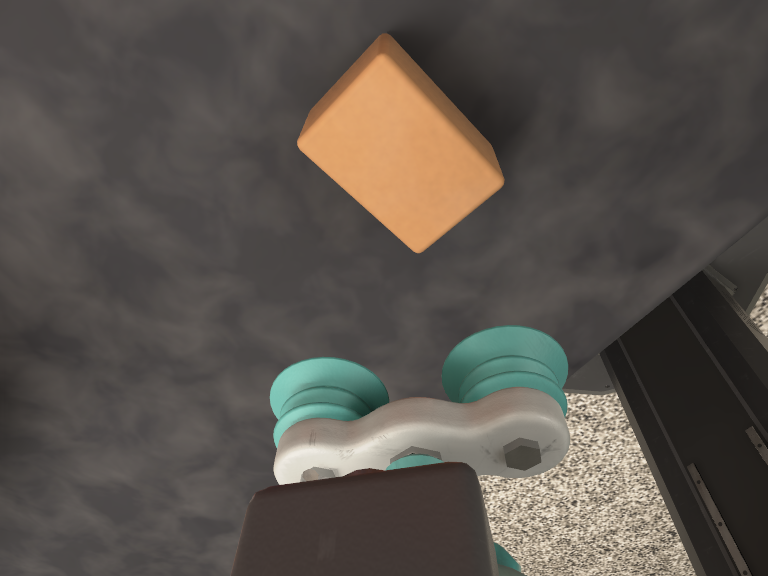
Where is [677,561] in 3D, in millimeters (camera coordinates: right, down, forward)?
(1011, 942, 1941)

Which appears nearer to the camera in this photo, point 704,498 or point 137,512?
point 137,512

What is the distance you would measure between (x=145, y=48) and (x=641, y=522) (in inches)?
78.93

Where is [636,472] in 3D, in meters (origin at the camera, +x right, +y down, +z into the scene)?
(0.751, 0.549, 1.676)

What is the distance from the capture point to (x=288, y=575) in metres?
0.065

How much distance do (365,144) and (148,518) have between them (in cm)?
43.6

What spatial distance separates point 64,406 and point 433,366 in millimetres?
289

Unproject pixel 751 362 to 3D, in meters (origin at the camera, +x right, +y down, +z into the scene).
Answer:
(0.497, 0.101, 0.762)

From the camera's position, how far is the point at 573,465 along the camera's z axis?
1665 millimetres

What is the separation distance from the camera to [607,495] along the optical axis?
174.2 cm

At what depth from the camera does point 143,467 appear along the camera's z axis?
48.0 centimetres

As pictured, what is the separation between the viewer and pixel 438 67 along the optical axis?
11.39 inches

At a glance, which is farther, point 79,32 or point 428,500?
point 79,32

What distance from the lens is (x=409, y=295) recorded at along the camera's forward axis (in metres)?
0.371

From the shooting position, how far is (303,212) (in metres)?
0.338

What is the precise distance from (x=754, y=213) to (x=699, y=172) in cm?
4.7

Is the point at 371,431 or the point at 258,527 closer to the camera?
the point at 258,527

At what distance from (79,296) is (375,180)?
234 millimetres

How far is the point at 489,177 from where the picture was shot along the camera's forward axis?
270 mm

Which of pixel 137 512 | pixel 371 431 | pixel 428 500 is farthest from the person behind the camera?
pixel 137 512

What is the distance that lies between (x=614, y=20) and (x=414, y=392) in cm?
27.1

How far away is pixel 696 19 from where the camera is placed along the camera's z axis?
0.899 feet

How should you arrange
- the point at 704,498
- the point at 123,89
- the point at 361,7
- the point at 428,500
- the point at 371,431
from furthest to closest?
the point at 704,498 > the point at 123,89 > the point at 361,7 > the point at 371,431 > the point at 428,500
